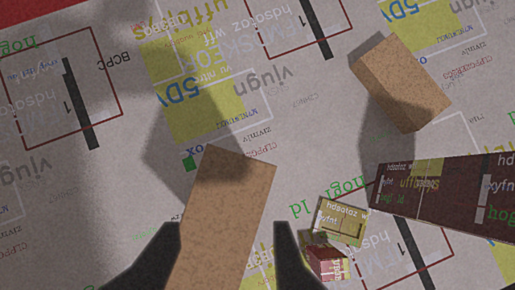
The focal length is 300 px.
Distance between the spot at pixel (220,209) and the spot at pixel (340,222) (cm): 29.3cm
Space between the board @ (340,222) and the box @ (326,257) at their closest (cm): 0.6cm
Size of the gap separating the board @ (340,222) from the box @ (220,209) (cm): 9.4cm
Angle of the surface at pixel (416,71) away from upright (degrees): 90 degrees
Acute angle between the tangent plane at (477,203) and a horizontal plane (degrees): 90 degrees
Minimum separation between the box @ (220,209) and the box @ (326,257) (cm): 9.3cm
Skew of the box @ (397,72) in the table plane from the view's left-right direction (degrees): 52 degrees
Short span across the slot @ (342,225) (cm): 2.1cm
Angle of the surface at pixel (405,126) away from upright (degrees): 0 degrees
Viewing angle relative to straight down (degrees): 7 degrees
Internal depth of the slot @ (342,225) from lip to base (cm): 0.7cm
